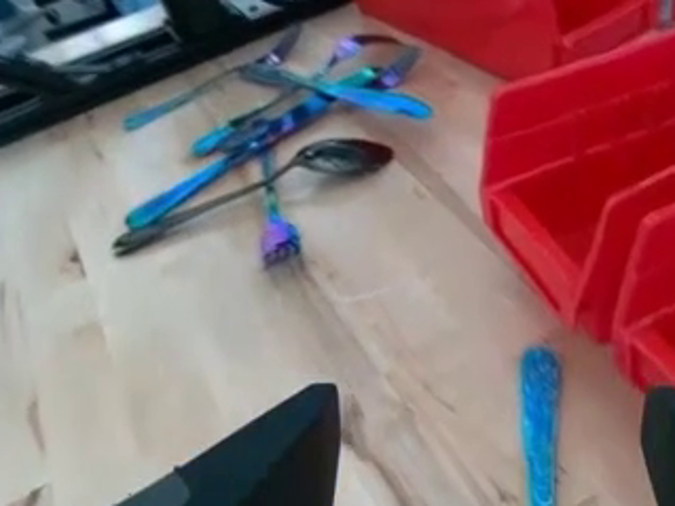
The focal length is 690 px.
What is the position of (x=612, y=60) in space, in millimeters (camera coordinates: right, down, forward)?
(135, -95, 327)

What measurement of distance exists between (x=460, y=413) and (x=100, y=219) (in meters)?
0.323

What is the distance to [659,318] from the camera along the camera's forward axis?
271 mm

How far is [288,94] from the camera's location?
591mm

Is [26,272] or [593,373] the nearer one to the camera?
[593,373]

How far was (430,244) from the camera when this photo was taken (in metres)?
0.416

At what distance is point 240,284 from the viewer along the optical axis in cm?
43.6

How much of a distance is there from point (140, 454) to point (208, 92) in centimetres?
36.7

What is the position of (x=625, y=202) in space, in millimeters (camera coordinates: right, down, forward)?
(111, -20, 255)

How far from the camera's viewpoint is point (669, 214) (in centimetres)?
24.1

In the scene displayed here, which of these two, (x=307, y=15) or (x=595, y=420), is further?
(x=307, y=15)

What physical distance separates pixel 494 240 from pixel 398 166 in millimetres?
106

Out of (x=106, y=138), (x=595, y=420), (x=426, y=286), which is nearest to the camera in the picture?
(x=595, y=420)

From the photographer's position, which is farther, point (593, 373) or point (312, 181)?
point (312, 181)

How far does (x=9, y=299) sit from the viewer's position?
1.589 ft

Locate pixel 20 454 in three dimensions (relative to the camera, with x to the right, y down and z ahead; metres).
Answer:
(-0.166, 0.107, 0.381)

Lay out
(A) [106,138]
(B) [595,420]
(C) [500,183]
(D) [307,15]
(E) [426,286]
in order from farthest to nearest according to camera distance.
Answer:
1. (D) [307,15]
2. (A) [106,138]
3. (E) [426,286]
4. (C) [500,183]
5. (B) [595,420]

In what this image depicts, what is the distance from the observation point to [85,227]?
1.727 ft

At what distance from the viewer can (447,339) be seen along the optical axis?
0.360m

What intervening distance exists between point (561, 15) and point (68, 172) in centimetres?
41.8

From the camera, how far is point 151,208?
508 millimetres

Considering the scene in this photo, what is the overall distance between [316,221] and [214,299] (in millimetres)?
84

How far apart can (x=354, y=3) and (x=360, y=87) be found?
0.194 m
